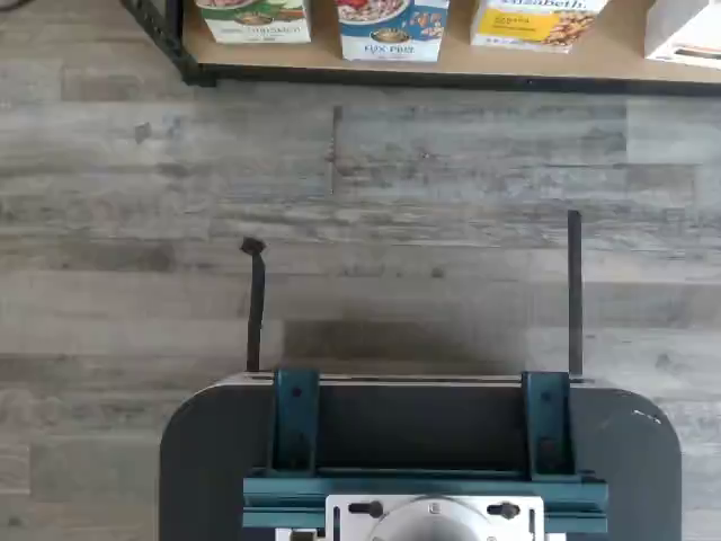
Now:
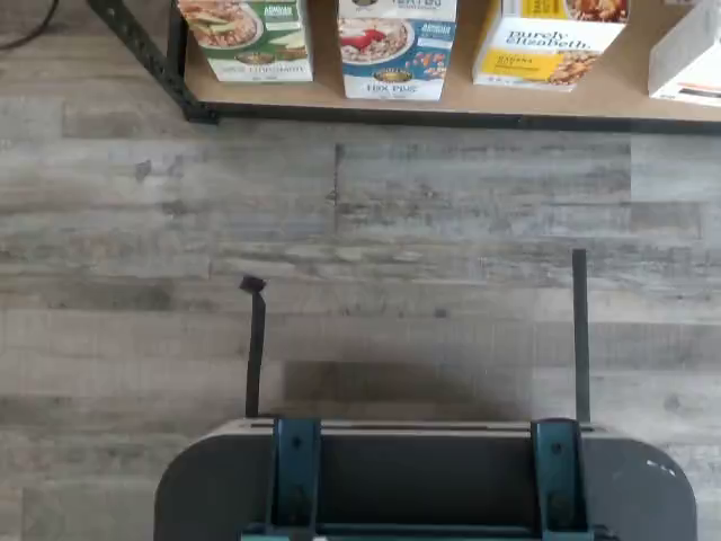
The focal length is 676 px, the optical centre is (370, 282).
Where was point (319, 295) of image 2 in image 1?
[318, 257]
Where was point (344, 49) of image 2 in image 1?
[341, 8]
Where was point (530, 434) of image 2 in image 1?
[521, 384]
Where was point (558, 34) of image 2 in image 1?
out of view
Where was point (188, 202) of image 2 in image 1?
[188, 164]
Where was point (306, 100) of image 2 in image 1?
[304, 62]
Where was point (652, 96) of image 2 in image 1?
[648, 57]
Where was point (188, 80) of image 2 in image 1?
[186, 43]
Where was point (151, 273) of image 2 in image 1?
[152, 234]
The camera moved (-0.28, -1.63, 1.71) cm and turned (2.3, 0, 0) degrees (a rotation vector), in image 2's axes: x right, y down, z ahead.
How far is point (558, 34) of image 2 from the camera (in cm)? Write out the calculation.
Match in image 1: out of view, so can't triangulate
Depth by eye ~ 73.7 cm
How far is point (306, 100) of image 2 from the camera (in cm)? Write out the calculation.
Match in image 1: (304, 62)
Lens distortion: small
Corrected for the turn = (304, 62) rotated by (-2.3, 0, 0) degrees = (305, 92)
Shift in y = 92 - 100 = -8 px, too small to triangulate
Depth by eye ~ 90.7 cm
